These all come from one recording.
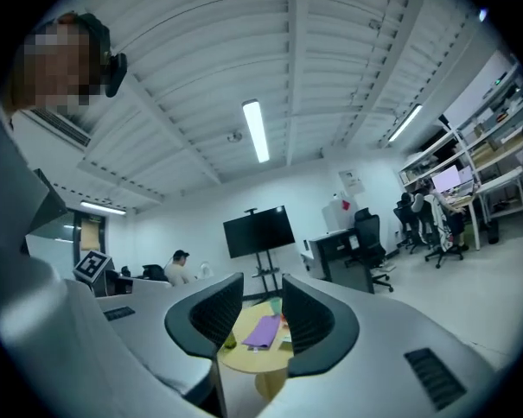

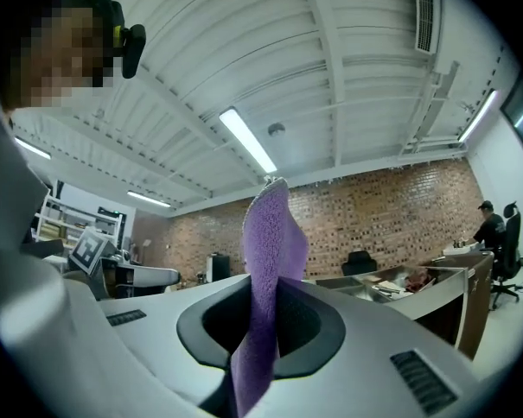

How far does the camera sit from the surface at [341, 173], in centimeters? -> 365
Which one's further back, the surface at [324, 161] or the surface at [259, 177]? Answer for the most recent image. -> surface at [259, 177]
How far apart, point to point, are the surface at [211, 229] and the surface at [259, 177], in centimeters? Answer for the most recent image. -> 283
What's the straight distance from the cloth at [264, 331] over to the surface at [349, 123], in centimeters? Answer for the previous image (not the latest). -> 601
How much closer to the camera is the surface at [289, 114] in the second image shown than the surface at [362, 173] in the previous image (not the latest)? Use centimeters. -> 201
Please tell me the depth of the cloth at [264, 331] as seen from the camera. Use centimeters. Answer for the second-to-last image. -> 67
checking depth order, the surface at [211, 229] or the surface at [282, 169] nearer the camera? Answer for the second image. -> surface at [282, 169]
